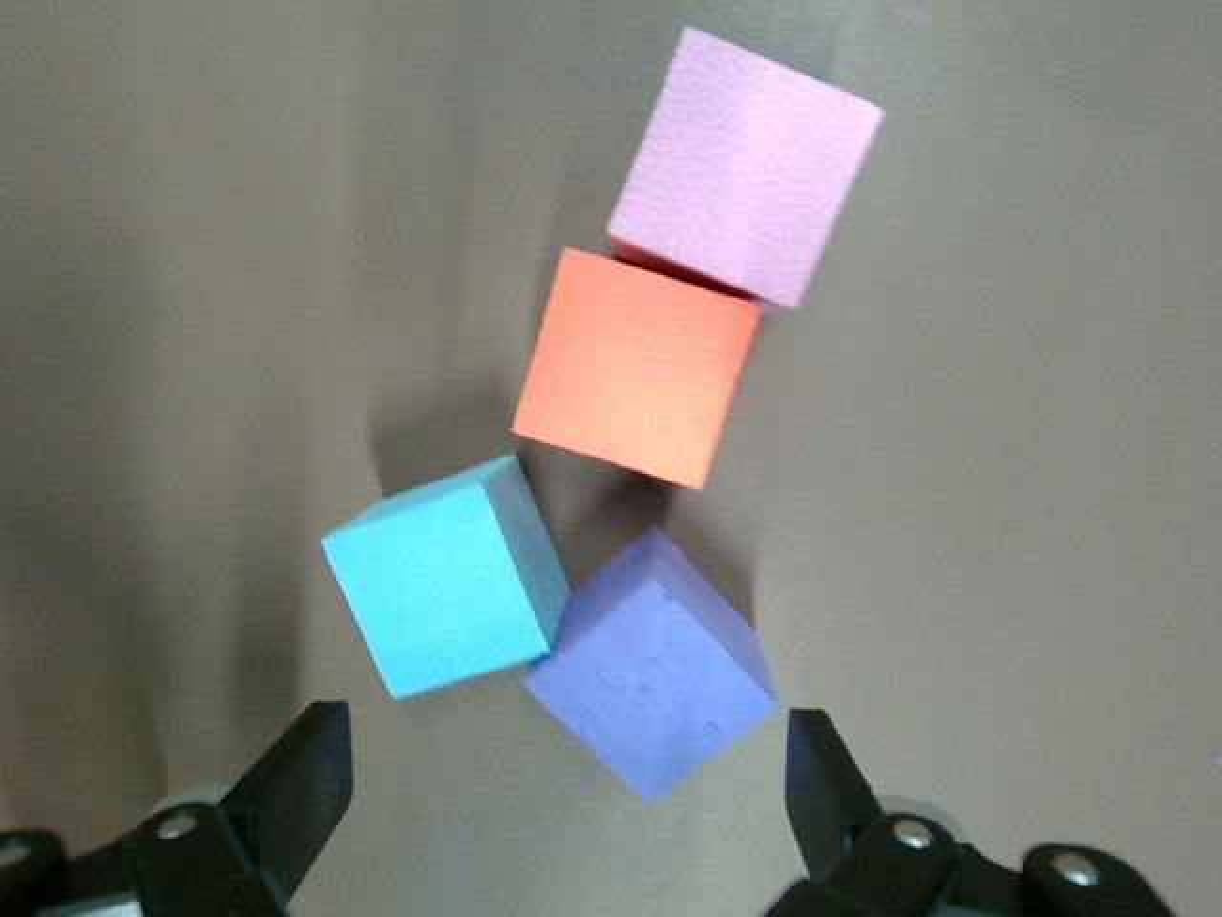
Prompt: If the orange block at <638, 362> and the blue block at <447, 568> were packed into a tray keeping their left-to-right order from the photo, which end would the blue block at <447, 568> go in, right or left?
Response: Left

Prompt: Someone behind the camera is looking at the orange block at <638, 362>. Which way should they turn their head to see the blue block at <447, 568>, right or left?
Response: Left

Prompt: Which of the blue block at <447, 568> or the orange block at <638, 362> has the larger y coordinate if y increases downward in the image?
Response: The blue block

